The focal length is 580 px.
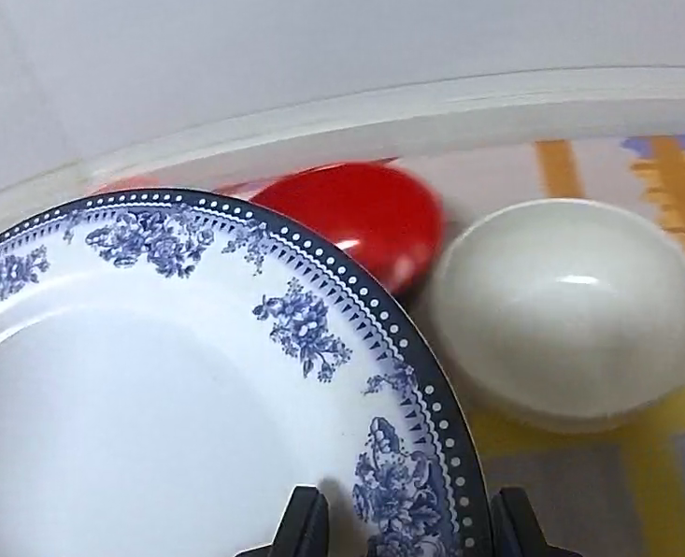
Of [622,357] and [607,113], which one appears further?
[607,113]

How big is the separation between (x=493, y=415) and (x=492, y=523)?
172 millimetres

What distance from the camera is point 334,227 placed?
1.095 ft

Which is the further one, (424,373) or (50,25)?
(50,25)

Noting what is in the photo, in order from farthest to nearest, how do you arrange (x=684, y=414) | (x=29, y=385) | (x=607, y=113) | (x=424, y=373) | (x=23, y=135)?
(x=23, y=135), (x=607, y=113), (x=684, y=414), (x=29, y=385), (x=424, y=373)

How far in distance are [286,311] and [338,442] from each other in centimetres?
3.4

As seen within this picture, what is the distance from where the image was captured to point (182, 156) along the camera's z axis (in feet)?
1.381

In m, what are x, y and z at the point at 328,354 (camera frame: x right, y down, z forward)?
(-0.003, 0.017, 0.129)

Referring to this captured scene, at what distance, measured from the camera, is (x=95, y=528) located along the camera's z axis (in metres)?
0.131

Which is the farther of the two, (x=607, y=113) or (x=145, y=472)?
(x=607, y=113)

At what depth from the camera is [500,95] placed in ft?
1.254

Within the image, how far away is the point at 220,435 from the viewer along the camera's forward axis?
0.134 metres

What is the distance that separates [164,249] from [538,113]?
12.09 inches

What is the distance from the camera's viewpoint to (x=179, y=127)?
41.1 cm

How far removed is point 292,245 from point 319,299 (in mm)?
17

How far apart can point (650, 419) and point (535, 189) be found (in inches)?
6.93

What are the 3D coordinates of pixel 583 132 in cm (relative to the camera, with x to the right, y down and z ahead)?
(16.9, -10.9, 37.8)

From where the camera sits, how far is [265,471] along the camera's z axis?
0.413ft

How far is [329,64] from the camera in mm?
375

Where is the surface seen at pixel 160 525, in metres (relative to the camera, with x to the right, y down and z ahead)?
(-0.046, 0.059, 0.127)

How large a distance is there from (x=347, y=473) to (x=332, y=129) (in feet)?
1.043

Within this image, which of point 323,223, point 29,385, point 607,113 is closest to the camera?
point 29,385

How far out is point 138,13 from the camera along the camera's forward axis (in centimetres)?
34.4
